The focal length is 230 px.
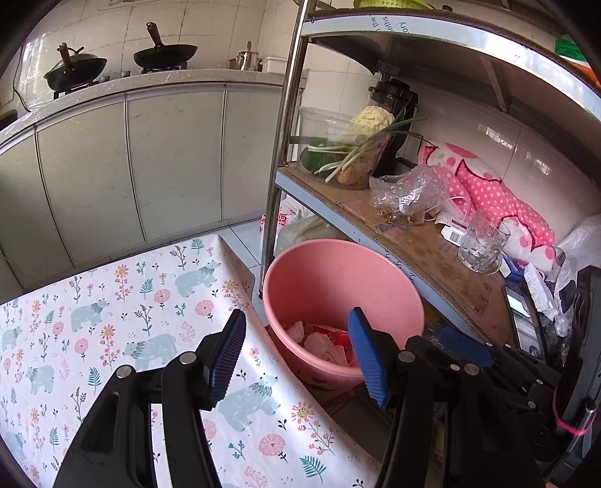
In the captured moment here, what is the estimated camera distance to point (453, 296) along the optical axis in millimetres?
282

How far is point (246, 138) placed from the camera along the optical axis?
35.42 inches

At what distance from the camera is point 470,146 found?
18.08 inches

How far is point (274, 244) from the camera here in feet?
2.344

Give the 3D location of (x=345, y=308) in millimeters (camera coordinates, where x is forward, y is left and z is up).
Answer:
(441, -90, -105)

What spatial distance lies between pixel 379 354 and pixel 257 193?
1.134 meters

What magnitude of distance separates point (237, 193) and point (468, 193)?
950mm

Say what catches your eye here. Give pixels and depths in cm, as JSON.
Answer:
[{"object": "metal shelf", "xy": [432, 255], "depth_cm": 34.0}]

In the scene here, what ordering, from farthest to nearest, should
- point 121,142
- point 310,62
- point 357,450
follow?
point 310,62 > point 121,142 > point 357,450

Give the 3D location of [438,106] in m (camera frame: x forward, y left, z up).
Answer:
(0.489, -0.413, 0.442)

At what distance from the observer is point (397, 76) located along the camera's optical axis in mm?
537

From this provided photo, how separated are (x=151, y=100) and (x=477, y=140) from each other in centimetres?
104.4

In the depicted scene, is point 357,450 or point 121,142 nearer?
point 357,450

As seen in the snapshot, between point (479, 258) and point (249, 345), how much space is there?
0.374m

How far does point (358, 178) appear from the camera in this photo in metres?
0.478

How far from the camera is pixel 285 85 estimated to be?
430 millimetres

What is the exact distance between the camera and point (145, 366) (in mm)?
180

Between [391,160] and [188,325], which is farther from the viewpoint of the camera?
[391,160]
